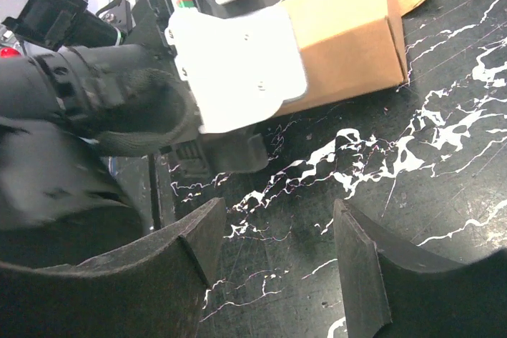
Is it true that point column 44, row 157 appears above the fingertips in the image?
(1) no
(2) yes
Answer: (2)
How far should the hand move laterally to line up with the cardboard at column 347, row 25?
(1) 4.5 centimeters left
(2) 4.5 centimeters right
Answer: (2)
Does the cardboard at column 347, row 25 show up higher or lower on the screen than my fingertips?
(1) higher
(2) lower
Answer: (1)
